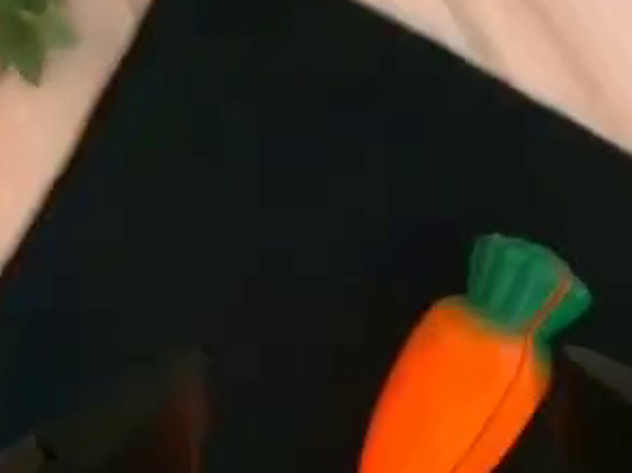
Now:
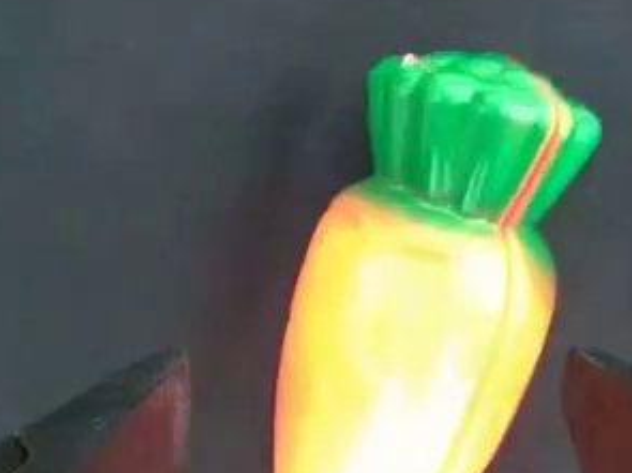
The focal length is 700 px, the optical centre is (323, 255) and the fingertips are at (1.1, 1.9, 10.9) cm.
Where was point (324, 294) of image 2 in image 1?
[416, 355]
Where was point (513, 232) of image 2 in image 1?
[531, 335]
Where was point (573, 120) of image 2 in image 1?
[573, 283]
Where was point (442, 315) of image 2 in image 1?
[483, 373]
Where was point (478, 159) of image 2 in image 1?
[520, 293]
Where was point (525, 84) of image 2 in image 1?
[553, 261]
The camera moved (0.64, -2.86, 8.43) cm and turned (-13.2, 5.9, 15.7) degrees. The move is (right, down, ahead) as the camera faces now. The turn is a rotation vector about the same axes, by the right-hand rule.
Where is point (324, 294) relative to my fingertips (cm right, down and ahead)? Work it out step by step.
In image 1: (416, 355)
Lens distortion: small
With the camera's turn undone = (416, 355) rotated by (13.2, -5.9, -15.7) degrees = (345, 176)
Disparity in y = 176 − 294 = -118 px
Pixels from centre = 176 − 255 = -79 px
Depth = (focal length × move down − pixels from centre × move ahead) / disparity = (700 × (-2.86) − (-79) × 8.43) / (-118) = (-2002 − (-665.97)) / (-118) = -1336.03 / (-118) = 11.3 cm
Right of the camera = (x − centre x) × depth / focal length = (324 − 323) × 11.3 / 700 = 0.0 cm
Down from the camera = (y − centre y) × depth / focal length = (294 − 255) × 11.3 / 700 = 0.6 cm
Offset = (right, down, depth) − fingertips = (0.0, 0.6, 11.3) − (1.1, 1.9, 10.9) = (-1.1, -1.3, 0.4) cm
Between the fingers? maybe
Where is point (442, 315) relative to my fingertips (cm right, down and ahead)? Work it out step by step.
In image 1: (483, 373)
Lens distortion: small
With the camera's turn undone = (483, 373) rotated by (13.2, -5.9, -15.7) degrees = (412, 175)
Disparity in y = 175 − 315 = -140 px
Pixels from centre = 175 − 255 = -80 px
Depth = (focal length × move down − pixels from centre × move ahead) / disparity = (700 × (-2.86) − (-80) × 8.43) / (-140) = (-2002 − (-674.4)) / (-140) = -1327.6 / (-140) = 9.5 cm
Right of the camera = (x − centre x) × depth / focal length = (442 − 323) × 9.5 / 700 = 1.6 cm
Down from the camera = (y − centre y) × depth / focal length = (315 − 255) × 9.5 / 700 = 0.8 cm
Offset = (right, down, depth) − fingertips = (1.6, 0.8, 9.5) − (1.1, 1.9, 10.9) = (0.5, -1.1, -1.4) cm
Between the fingers? maybe
